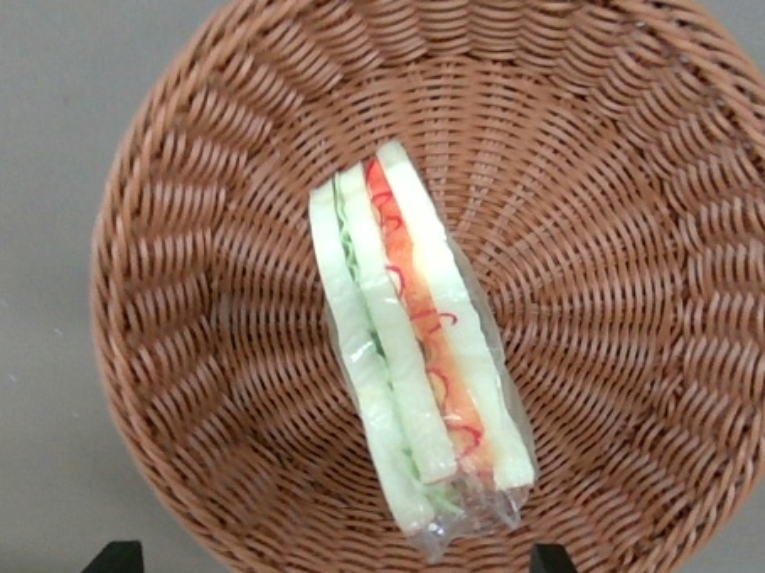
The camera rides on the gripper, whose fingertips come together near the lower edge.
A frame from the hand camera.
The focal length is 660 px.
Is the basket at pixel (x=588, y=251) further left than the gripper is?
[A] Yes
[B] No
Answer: B
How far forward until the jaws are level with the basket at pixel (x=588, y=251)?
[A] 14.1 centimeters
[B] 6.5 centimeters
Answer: A
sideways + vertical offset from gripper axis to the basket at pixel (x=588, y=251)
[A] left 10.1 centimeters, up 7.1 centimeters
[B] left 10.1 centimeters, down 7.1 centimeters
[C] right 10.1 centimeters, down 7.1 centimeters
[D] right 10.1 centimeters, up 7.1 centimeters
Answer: D
